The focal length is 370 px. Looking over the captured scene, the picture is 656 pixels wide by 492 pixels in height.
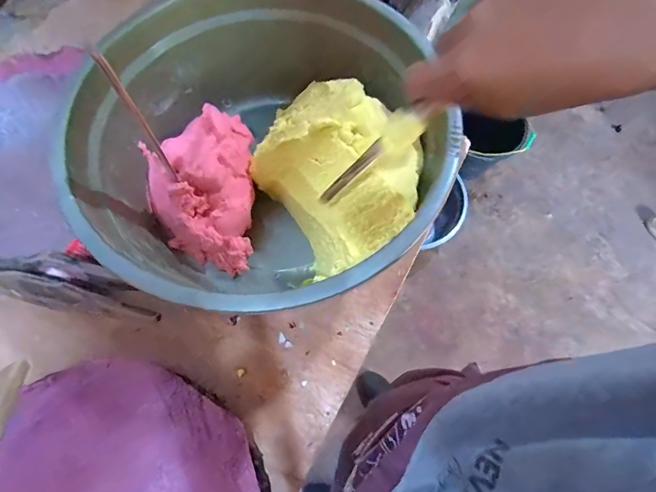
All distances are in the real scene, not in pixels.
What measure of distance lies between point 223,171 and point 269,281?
6.00 inches

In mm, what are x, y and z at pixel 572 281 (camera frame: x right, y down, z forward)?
(932, 133, 1411)

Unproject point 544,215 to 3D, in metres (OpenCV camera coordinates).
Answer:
(0.852, -0.119, 1.463)

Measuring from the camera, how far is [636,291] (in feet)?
4.384

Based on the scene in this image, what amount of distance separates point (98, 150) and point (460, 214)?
116.0 cm

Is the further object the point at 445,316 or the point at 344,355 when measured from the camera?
the point at 445,316

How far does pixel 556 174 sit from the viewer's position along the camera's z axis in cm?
148.3

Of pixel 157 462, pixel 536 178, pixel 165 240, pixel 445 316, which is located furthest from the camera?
pixel 536 178

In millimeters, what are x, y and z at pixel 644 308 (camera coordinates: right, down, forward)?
(1122, 220, 1315)

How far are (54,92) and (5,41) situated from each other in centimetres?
16.4

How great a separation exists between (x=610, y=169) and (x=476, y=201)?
1.700 feet

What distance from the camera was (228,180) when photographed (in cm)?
47.0

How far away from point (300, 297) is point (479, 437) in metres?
0.172

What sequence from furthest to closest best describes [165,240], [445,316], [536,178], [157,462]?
[536,178] > [445,316] > [165,240] > [157,462]

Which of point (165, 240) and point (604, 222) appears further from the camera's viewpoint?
point (604, 222)

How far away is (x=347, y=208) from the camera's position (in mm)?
409

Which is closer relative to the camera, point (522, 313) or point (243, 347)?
point (243, 347)

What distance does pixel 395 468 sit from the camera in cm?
29.0

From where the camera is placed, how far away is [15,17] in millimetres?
632

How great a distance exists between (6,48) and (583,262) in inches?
68.66

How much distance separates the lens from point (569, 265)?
55.92 inches

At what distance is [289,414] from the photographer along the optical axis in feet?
1.436

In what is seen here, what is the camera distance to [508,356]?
1.254m
